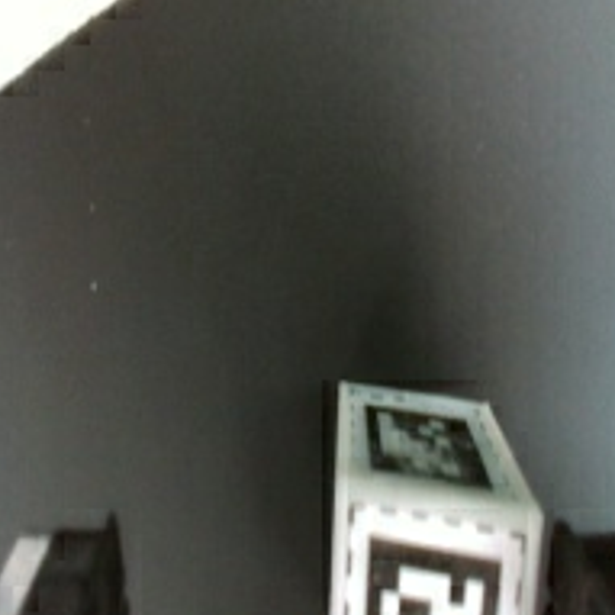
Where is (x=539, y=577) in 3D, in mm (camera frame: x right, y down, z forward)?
(49, 32, 108)

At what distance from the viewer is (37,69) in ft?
0.345

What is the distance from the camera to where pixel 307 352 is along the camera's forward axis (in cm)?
10.7

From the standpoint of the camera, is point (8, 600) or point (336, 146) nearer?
point (8, 600)

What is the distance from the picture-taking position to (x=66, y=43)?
104 mm

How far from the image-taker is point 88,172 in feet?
0.350

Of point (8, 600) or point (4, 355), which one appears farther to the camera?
point (4, 355)

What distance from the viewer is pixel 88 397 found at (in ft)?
0.368

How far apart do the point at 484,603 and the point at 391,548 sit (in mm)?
15

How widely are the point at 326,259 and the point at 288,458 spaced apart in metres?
0.026

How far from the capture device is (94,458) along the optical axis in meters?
0.113

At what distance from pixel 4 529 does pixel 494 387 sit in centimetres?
11.0

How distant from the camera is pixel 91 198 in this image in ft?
0.352

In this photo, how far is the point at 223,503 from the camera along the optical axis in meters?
0.112

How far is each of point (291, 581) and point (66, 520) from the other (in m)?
0.052

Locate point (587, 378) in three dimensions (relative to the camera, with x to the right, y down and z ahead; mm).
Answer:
(56, 8, 103)

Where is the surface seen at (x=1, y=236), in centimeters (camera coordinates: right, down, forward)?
(-6.6, -0.9, 11.0)

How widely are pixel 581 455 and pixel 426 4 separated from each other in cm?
6.0

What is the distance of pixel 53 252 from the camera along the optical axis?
0.109m

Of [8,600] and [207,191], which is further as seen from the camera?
[207,191]

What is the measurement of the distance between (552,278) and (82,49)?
98mm
